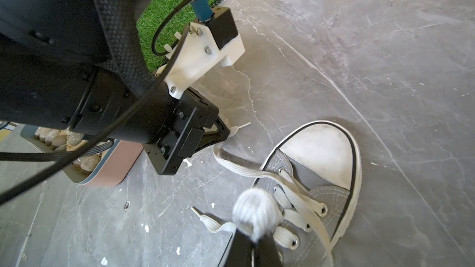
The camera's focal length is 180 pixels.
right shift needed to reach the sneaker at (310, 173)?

yes

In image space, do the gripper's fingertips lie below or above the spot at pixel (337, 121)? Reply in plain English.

In the picture, the gripper's fingertips are below the spot at pixel (337, 121).

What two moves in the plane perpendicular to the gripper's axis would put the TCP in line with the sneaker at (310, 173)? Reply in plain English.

In the gripper frame, pointing the fingers straight at the sneaker at (310, 173) calls for a shift of 0.053 m right and 0.027 m down.

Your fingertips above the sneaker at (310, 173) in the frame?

No.

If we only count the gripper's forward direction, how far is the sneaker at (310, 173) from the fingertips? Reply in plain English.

The axial distance from the jaws to the sneaker at (310, 173) is 0.057 m.

